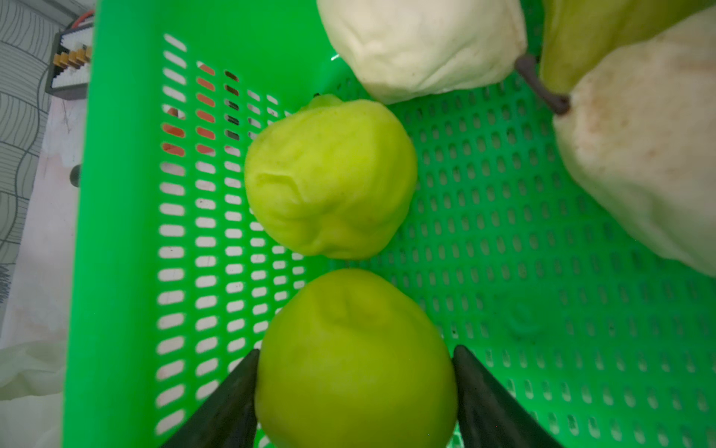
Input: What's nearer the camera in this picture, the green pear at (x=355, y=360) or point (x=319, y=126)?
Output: the green pear at (x=355, y=360)
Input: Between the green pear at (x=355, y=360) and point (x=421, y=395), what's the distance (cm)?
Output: about 2.0 cm
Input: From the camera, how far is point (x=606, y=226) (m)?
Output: about 0.103 m
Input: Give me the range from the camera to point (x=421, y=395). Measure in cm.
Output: about 6.9 cm
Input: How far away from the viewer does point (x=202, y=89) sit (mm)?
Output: about 109 mm
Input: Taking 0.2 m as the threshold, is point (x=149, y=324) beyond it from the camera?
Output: no
